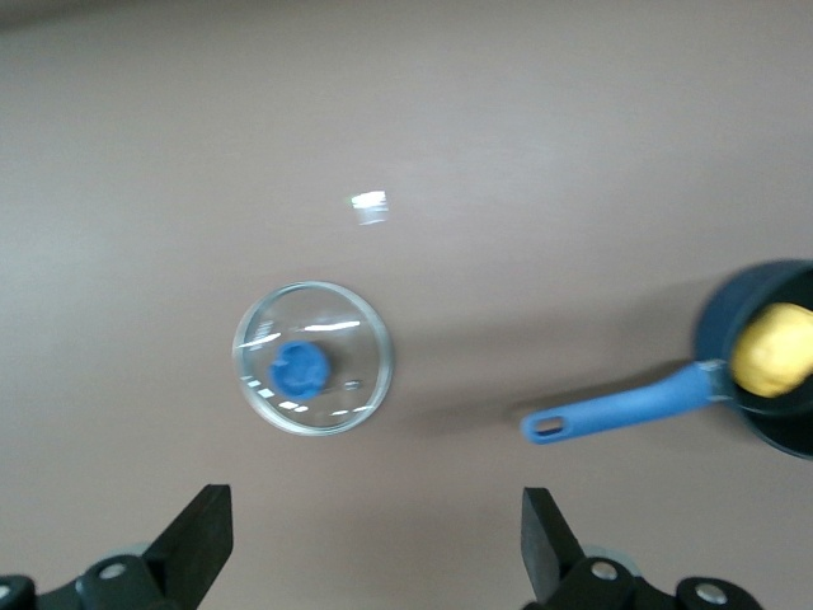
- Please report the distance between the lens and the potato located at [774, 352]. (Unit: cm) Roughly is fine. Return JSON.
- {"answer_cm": 43}
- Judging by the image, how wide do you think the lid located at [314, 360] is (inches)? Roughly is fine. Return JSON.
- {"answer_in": 7}
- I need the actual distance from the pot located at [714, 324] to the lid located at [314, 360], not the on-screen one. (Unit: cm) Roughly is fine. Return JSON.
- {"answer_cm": 38}
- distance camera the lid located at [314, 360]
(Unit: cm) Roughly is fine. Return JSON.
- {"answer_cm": 49}
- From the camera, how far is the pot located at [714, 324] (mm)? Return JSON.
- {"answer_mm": 444}
